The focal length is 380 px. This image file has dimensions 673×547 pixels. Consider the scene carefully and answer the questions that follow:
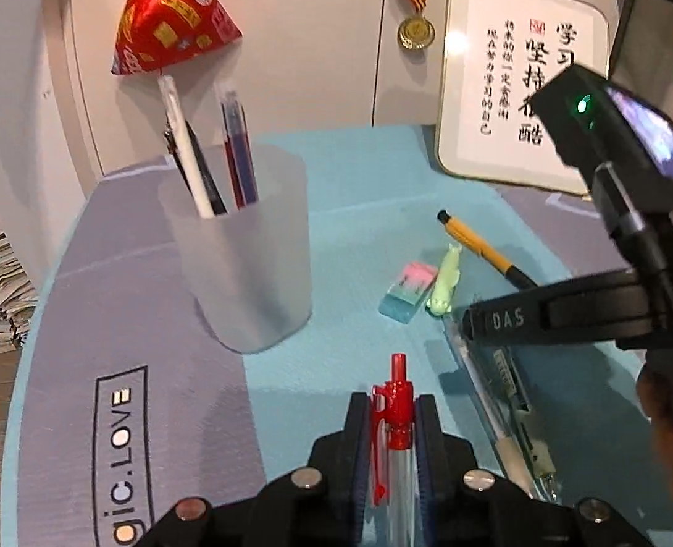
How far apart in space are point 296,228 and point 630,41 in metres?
0.955

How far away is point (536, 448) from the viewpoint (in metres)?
0.155

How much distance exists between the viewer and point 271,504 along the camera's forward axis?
67 mm

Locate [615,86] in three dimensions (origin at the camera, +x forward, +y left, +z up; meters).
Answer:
(0.102, -0.100, 0.075)

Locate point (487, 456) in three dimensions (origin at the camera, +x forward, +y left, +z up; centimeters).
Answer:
(16.3, -7.4, -9.1)

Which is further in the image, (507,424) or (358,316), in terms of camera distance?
(358,316)

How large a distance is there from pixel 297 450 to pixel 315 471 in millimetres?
103

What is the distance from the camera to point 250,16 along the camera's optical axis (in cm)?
49.2

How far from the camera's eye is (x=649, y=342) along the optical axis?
0.260 feet

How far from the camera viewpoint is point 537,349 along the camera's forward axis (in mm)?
211

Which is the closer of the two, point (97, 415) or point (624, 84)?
point (97, 415)

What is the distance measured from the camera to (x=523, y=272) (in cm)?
26.4

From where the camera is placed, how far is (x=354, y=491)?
0.239 ft

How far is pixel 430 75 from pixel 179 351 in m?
0.630

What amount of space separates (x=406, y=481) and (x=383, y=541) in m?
0.058

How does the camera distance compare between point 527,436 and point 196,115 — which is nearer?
point 527,436

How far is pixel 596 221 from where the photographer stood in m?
0.323

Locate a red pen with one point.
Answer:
[399, 500]
